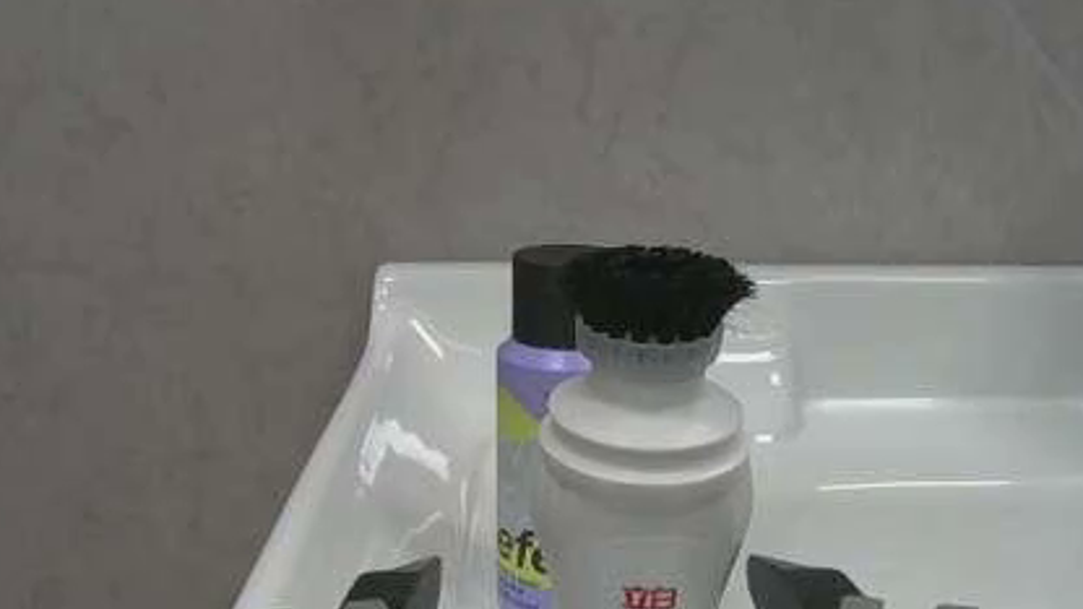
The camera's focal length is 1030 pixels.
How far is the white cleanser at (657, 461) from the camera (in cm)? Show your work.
Actual size ~ 3.8 cm
Endpoints: (537, 461), (751, 461)
Size in the image = 751 - 537 = 214 px
Distance from the camera = focal length * actual size / size in the image = 1030 * 3.8 / 214 = 18.3 cm
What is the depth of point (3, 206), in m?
0.53
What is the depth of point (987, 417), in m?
0.53
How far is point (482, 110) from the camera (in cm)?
52.0
